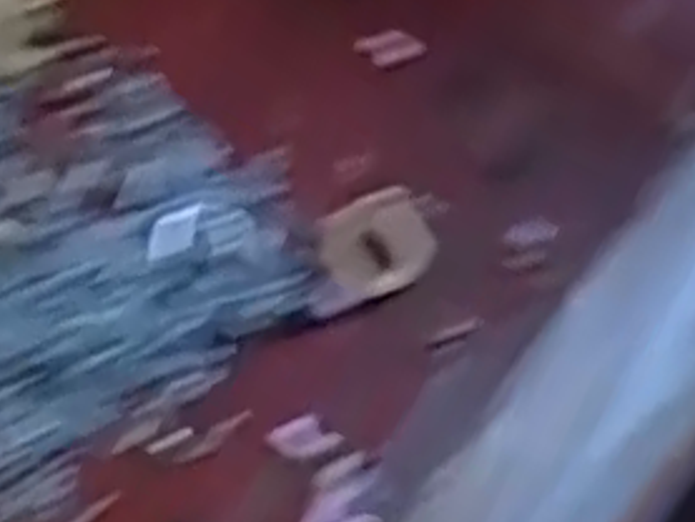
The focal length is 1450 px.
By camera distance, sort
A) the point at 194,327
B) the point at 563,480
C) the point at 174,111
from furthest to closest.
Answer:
1. the point at 174,111
2. the point at 194,327
3. the point at 563,480

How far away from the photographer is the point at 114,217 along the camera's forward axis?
381 mm

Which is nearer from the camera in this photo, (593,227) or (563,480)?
(563,480)

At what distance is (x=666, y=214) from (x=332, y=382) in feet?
0.30

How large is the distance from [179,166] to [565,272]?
0.347 feet

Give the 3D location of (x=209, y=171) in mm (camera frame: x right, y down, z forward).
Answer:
(-37, -24, 390)

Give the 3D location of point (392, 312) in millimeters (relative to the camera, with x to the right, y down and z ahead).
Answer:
(11, 13, 367)

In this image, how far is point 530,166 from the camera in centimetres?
39.1

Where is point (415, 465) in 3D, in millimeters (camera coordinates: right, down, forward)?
(16, 49, 346)

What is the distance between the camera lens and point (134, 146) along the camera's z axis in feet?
1.30

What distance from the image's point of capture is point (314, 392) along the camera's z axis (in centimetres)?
35.9

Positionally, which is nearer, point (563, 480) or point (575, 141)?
point (563, 480)

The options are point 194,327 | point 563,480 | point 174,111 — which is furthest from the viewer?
point 174,111

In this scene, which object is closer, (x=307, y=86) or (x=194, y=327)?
(x=194, y=327)

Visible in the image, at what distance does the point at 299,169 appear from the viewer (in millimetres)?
396

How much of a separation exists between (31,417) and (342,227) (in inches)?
3.61

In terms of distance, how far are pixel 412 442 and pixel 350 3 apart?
0.453 feet

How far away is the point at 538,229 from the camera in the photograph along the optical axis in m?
0.38

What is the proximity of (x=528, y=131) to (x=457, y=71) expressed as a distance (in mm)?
27

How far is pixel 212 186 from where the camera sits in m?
0.39

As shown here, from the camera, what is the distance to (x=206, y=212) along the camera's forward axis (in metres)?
0.38

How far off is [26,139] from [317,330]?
0.10 m

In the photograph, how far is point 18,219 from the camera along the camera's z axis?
1.254 ft
